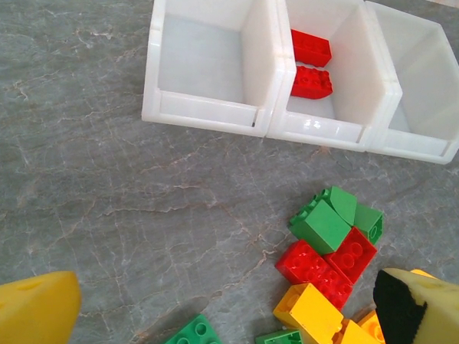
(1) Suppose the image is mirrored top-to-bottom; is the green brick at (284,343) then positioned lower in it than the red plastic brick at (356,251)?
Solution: no
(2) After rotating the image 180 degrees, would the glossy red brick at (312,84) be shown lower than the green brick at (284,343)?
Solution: yes
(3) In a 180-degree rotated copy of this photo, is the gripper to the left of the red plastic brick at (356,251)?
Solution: no
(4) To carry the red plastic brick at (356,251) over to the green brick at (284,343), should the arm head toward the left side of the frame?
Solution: yes
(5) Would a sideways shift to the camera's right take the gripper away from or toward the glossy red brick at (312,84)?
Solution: toward
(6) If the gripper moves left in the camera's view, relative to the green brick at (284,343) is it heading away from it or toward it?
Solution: away from it
